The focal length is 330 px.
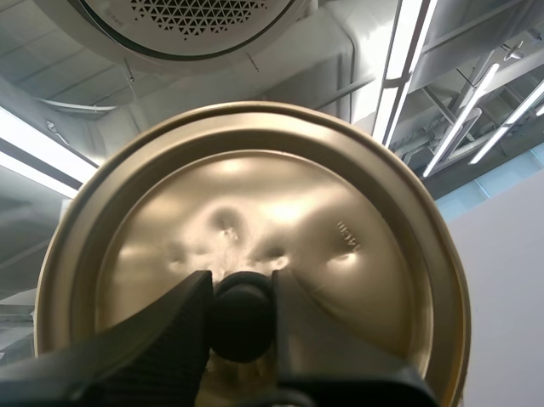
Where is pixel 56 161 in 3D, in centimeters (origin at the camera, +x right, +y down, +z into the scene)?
(-62.8, -12.2, 96.8)

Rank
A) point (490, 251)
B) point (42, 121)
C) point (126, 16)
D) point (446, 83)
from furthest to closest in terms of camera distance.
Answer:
point (446, 83), point (42, 121), point (126, 16), point (490, 251)

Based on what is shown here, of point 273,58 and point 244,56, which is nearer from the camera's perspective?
point 244,56

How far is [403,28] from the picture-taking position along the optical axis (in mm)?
864

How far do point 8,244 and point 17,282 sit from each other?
0.344 metres

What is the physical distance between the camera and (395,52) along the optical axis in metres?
0.926

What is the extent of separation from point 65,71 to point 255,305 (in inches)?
52.06

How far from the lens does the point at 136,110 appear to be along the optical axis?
4.024 ft

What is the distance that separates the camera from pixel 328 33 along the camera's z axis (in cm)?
104.0

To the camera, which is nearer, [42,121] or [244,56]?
[244,56]

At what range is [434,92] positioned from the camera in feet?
4.802

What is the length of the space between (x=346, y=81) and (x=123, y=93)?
815 mm

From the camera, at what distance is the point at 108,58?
0.745m

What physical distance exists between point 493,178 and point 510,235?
6.927 feet

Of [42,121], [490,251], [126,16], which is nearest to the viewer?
[490,251]

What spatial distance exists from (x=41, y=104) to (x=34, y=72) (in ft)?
0.363

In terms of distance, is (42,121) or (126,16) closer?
(126,16)

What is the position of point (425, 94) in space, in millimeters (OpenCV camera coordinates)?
(690, -491, 1466)

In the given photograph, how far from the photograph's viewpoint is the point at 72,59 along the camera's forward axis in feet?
3.638

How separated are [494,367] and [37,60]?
4.630 feet

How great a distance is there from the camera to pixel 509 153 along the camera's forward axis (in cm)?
207.3

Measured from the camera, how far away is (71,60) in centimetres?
111.0

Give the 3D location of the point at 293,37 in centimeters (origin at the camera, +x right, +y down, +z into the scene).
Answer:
(6.7, -52.4, 103.6)
